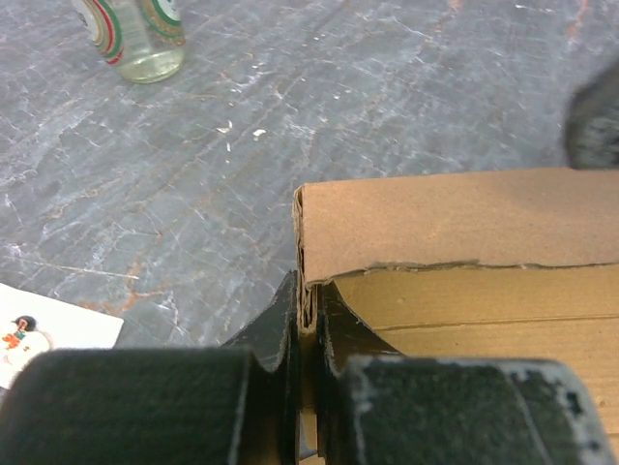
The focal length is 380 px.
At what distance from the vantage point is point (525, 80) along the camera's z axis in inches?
11.03

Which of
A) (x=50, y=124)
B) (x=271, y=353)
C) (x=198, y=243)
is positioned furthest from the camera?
(x=50, y=124)

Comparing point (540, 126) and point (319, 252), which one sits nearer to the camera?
point (319, 252)

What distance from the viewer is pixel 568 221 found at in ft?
0.32

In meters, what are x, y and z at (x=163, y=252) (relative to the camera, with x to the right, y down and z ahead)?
(-0.085, 0.011, 0.213)

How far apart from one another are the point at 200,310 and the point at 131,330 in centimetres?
3.5

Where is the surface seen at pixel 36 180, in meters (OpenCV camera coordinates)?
(-0.182, -0.034, 0.244)

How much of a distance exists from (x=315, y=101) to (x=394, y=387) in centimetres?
26.7

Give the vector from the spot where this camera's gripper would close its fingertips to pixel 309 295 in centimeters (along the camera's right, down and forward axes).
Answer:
(0.1, -0.1, -3.6)

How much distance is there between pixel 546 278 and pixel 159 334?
18.2 cm

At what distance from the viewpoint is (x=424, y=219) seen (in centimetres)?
10.2

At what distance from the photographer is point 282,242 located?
21.3 cm

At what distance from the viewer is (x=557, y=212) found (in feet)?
0.33

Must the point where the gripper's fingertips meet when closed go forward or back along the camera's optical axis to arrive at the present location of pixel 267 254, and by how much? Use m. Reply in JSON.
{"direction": "forward", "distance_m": 0.060}

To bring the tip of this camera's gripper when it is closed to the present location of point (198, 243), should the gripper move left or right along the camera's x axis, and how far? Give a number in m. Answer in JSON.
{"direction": "left", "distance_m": 0.064}

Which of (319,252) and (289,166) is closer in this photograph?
(319,252)

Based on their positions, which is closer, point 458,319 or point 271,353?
point 271,353

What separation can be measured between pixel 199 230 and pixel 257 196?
4.0 centimetres

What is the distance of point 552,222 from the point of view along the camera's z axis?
0.10 meters

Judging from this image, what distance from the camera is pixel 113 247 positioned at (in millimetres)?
215

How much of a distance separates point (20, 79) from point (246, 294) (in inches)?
10.79

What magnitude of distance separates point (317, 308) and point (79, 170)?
8.67 inches

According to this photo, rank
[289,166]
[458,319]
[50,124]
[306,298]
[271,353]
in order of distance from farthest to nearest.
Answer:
[50,124]
[289,166]
[458,319]
[306,298]
[271,353]

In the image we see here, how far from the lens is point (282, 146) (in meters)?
0.25

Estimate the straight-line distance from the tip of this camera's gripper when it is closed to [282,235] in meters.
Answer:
0.07

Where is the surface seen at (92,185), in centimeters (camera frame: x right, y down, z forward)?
(-14.3, -3.1, 24.1)

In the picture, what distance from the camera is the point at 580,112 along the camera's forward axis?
0.237ft
